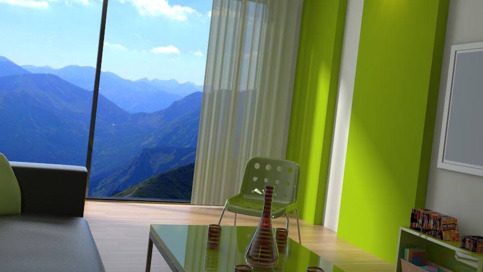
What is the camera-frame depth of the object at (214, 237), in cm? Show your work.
Edge pixels: (215, 224), (212, 249)
Real size across the line of sight ≈ 13.7 cm
Size in pixels = √((215 - 212)² + (249 - 224)²) = 25 px
Focal length ≈ 520 px
Depth = focal length × real size / size in pixels = 520 × 13.7 / 25 = 285.0 cm
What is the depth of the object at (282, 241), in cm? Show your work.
Edge pixels: (281, 227), (279, 252)
Real size across the line of sight ≈ 13.6 cm
Size in pixels = √((281 - 279)² + (252 - 227)²) = 25 px
Depth = focal length × real size / size in pixels = 520 × 13.6 / 25 = 282.9 cm
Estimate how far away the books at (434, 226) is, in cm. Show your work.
Edge pixels: (410, 217), (458, 232)
Real size across the line of sight ≈ 35.8 cm
Size in pixels = √((458 - 410)² + (232 - 217)²) = 50 px
Depth = focal length × real size / size in pixels = 520 × 35.8 / 50 = 372.3 cm
